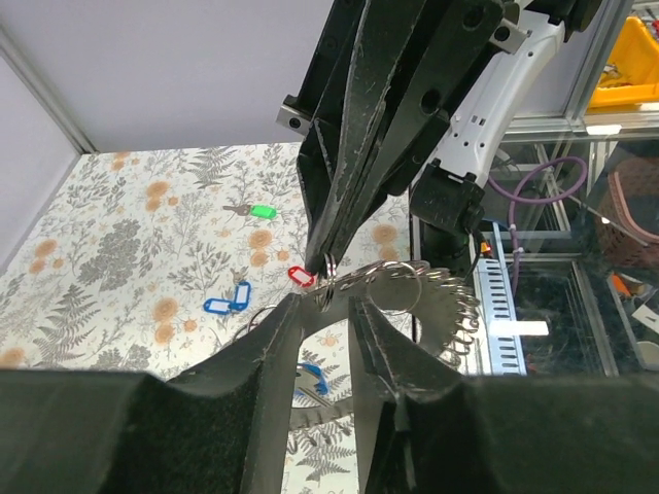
Guess how far the spot at pixel (382, 431) is from the lens. In centimeters, please. No need to be exact.

About 6 cm.

the depth at the spot at pixel (272, 82)? In centimeters, please. No need to be exact.

About 76 cm.

Quick one: depth of the spot at pixel (213, 369)? In centimeters, please. No need to be exact.

About 8 cm.

Where along the depth axis is the spot at pixel (335, 242), counting from the camera? In centimeters, please. No need to be exact.

About 15 cm.

How far off is the spot at pixel (546, 117) from the spot at pixel (378, 166)? In centimeters, please. No need to be exact.

About 73 cm.

